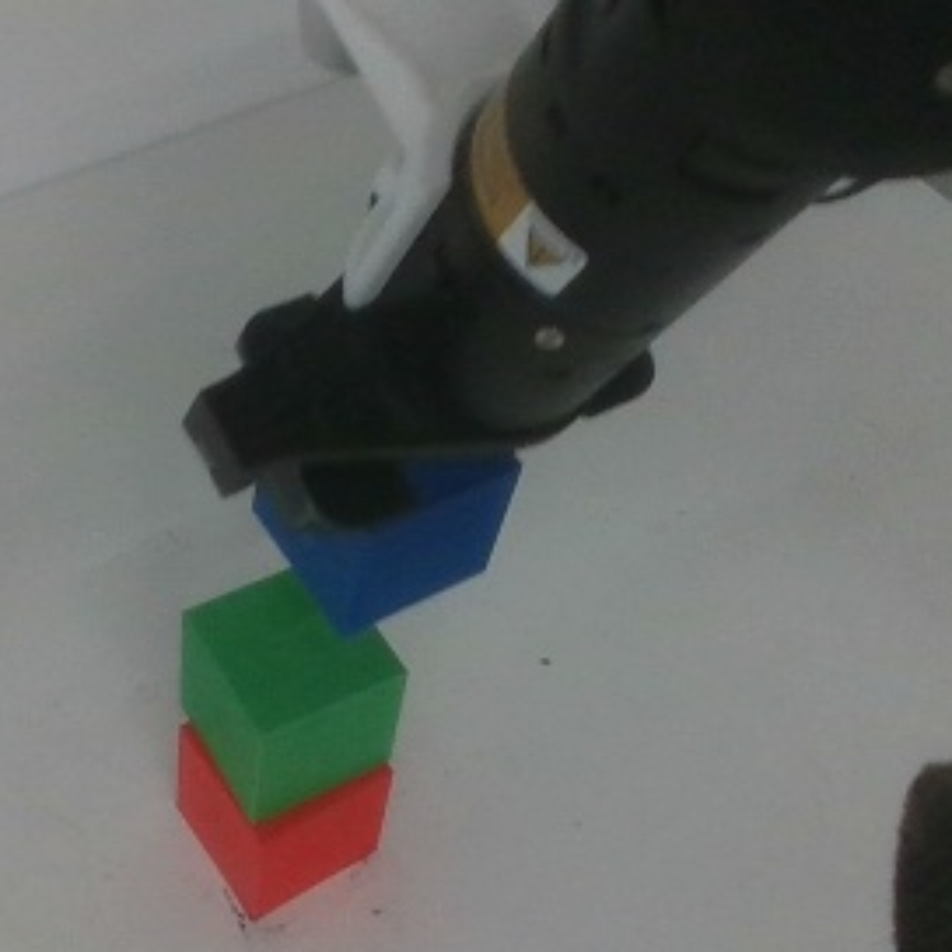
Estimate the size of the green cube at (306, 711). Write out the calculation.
Actual size ≈ 6.5 cm
Edge pixels: (246, 590), (341, 781)
Size in the image = √((341 − 246)² + (781 − 590)²) = 213 px
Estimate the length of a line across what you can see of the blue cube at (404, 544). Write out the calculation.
Actual size ≈ 5.8 cm
Edge pixels: (290, 568), (503, 524)
Size in the image = √((503 − 290)² + (568 − 524)²) = 217 px
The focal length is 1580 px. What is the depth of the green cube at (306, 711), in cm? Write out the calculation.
Distance = focal length × actual size ÷ size in the image = 1580 × 6.5 ÷ 213 = 48.2 cm
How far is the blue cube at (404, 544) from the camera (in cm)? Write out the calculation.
Distance = focal length × actual size ÷ size in the image = 1580 × 5.8 ÷ 217 = 42.2 cm
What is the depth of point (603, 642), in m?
0.592
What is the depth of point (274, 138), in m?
0.772
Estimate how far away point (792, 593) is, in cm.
61.2
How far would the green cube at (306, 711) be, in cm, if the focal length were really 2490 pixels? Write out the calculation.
Distance = focal length × actual size ÷ size in the image = 2490 × 6.5 ÷ 213 = 76.0 cm
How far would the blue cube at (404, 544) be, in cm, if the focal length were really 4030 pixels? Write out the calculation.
Distance = focal length × actual size ÷ size in the image = 4030 × 5.8 ÷ 217 = 107.7 cm
